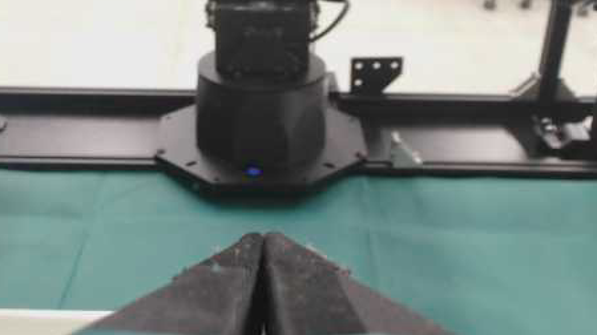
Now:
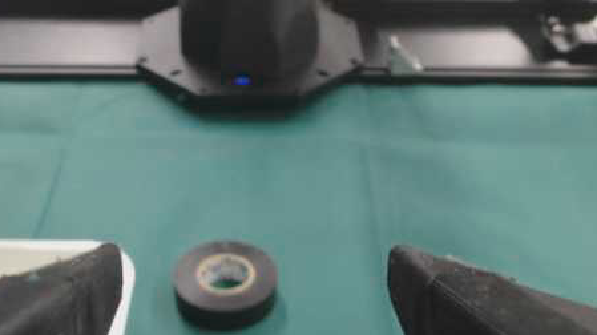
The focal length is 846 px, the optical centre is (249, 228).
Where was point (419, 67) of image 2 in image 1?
[419, 160]
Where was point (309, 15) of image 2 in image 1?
[316, 112]
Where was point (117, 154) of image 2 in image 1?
[136, 237]
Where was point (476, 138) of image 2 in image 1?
[474, 226]
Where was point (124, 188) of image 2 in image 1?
[142, 268]
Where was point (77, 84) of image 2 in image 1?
[99, 173]
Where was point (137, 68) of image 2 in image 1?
[155, 159]
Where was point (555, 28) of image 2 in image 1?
[547, 127]
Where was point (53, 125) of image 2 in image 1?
[76, 210]
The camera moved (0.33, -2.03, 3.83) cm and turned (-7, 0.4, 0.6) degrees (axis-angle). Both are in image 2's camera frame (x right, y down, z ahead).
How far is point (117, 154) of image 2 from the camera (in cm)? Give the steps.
In image 1: (136, 237)
Lens distortion: small
With the camera's turn undone = (136, 237) rotated by (7, -0.4, -0.6) degrees = (129, 134)
Disparity in y = 134 − 154 = -20 px
Pixels from centre = 134 − 228 = -94 px
Depth = (focal length × move down − pixels from centre × move ahead) ÷ disparity = (846 × (-2.03) − (-94) × 3.83) ÷ (-20) = (-1717.38 − (-360.02)) ÷ (-20) = -1357.36 ÷ (-20) = 67.9 cm
